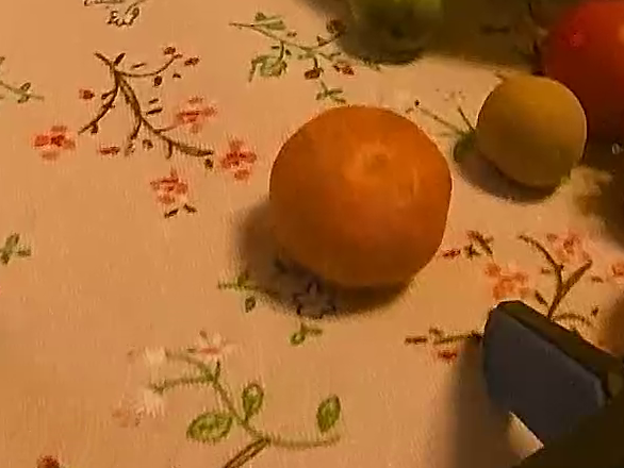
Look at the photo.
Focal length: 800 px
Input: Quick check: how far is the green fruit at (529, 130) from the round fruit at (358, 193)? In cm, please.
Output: Approx. 5.5 centimetres
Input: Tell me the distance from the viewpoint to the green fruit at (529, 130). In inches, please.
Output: Approx. 6.9 inches
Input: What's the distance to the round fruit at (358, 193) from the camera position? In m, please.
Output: Approx. 0.146 metres
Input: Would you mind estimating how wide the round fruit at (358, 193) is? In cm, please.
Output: Approx. 3.5 centimetres
